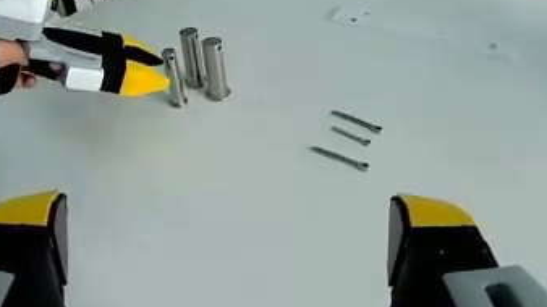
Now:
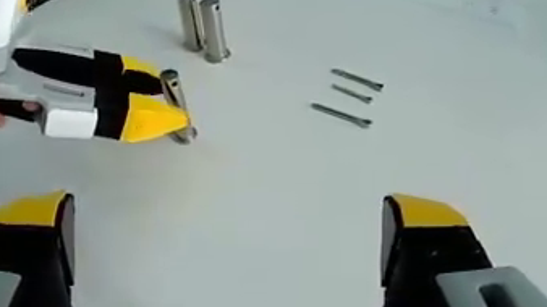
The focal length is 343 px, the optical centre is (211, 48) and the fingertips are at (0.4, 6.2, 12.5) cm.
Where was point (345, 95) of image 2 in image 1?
[344, 138]
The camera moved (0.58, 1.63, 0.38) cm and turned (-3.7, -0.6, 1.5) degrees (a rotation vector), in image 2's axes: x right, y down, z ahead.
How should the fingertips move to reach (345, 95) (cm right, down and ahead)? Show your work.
In image 1: (344, 138)
Lens distortion: too large to triangulate
Depth ≈ 28.1 cm
Right of the camera ≈ 11.7 cm
Down from the camera ≈ 4.1 cm
Offset = (right, down, depth) − fingertips = (11.7, 4.1, 28.1) − (0.4, 6.2, 12.5) = (11.3, -2.1, 15.6) cm
Is that point where the fingertips would close? no
